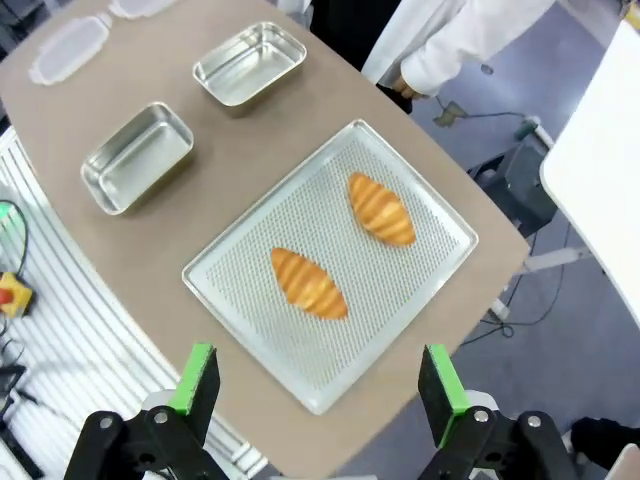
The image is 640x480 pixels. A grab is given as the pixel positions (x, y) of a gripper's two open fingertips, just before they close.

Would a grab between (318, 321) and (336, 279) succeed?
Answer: Yes

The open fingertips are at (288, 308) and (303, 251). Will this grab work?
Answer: Yes

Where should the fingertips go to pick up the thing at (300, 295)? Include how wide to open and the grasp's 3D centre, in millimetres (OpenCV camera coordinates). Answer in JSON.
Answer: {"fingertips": [[292, 312], [323, 263]], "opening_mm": 88, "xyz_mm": [-20, 61, 543]}

